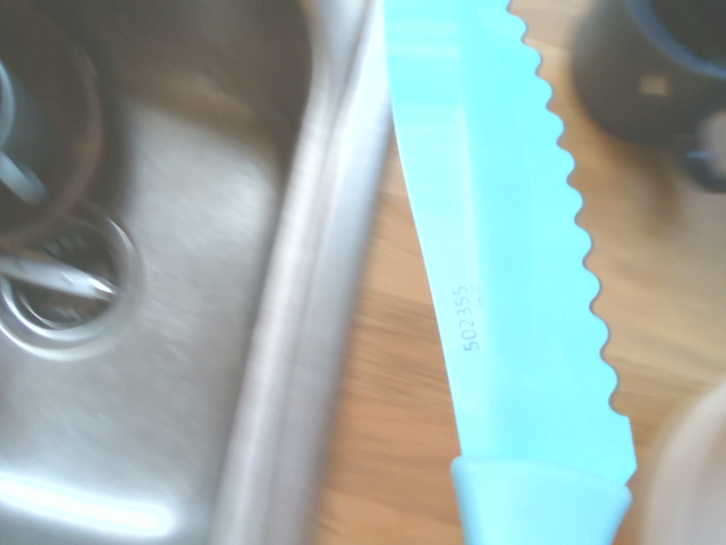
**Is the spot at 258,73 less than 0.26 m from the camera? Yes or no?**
no

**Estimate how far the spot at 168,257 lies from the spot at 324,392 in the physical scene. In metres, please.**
around 0.242 m

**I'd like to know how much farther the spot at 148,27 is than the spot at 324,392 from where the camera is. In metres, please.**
around 0.193 m

